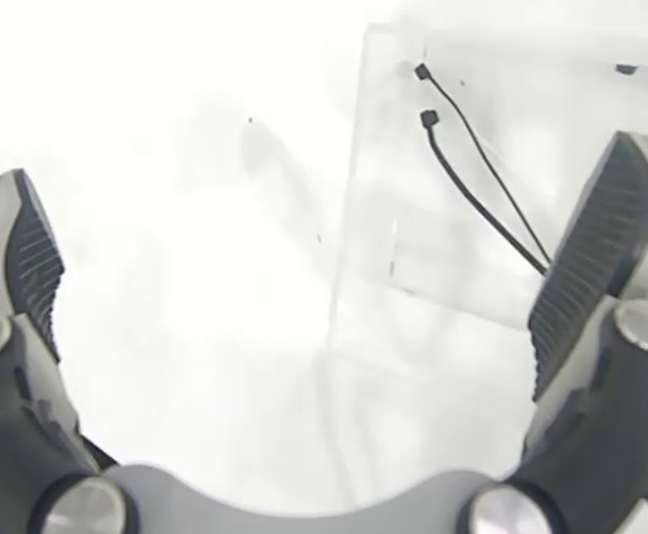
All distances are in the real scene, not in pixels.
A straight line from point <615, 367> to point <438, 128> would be 106 millimeters long.
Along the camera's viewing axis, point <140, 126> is 218 millimeters out.
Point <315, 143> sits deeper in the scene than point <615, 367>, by 111 millimeters.
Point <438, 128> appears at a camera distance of 167 millimeters.
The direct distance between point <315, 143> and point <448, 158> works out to 45 millimeters.
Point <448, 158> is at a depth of 169 millimeters.
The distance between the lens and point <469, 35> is 152 millimeters.
